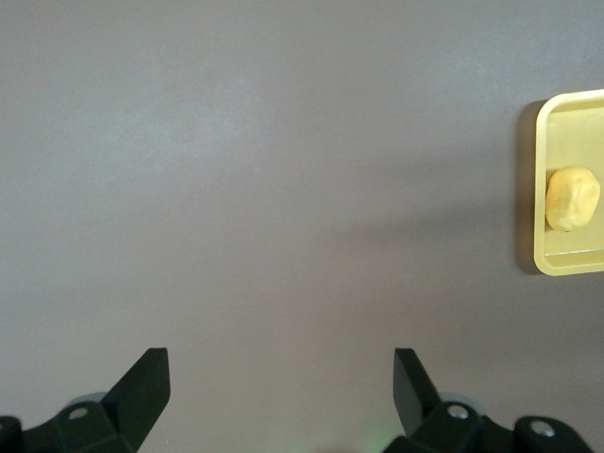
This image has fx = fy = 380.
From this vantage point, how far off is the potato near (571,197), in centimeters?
Around 53.0 centimeters
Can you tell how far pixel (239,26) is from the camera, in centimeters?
Around 52.1 centimeters
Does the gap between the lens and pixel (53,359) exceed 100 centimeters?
No
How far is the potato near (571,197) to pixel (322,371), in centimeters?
Around 45.3 centimeters
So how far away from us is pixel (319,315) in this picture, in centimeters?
Around 60.1 centimeters
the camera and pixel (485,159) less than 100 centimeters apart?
Yes
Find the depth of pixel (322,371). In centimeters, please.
Around 62.0 centimeters
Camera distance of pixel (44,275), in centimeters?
Around 59.7 centimeters
